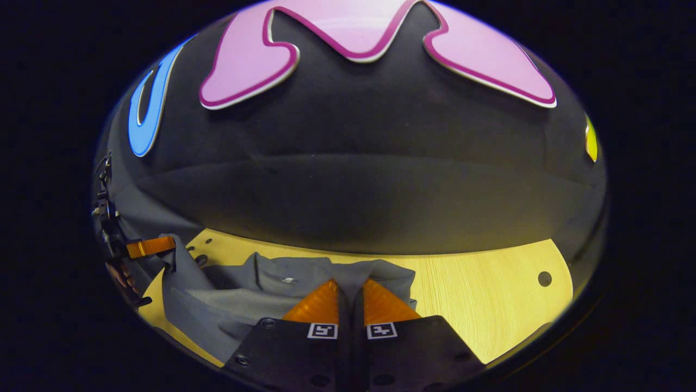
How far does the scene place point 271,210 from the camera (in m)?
0.247

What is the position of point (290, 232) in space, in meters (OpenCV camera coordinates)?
(-0.103, 0.063, 0.291)

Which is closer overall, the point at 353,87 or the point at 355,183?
the point at 353,87

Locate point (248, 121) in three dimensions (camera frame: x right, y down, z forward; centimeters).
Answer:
(-10.1, -9.1, 13.8)

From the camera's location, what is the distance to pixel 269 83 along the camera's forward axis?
0.351 feet

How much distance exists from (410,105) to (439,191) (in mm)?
110

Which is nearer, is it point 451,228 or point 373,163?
point 373,163

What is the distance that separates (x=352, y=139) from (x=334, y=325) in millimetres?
154

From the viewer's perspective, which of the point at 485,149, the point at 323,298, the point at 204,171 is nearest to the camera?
the point at 323,298

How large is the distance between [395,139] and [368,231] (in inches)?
6.23

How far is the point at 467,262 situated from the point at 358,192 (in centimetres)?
29.8

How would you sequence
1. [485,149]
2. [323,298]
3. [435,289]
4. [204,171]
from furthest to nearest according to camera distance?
[435,289]
[204,171]
[485,149]
[323,298]

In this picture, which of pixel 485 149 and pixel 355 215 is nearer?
pixel 485 149

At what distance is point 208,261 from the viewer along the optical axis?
1.113ft

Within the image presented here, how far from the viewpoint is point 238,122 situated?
139 mm

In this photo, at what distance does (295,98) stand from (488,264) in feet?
1.470

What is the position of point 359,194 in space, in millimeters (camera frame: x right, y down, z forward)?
(11, -8, 196)

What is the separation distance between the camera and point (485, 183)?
15.6 cm

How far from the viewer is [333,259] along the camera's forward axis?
13.68 inches

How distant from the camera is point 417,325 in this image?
0.057 m

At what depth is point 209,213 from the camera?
0.315 metres

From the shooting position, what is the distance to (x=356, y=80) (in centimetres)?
10.5

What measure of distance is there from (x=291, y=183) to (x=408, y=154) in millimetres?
134
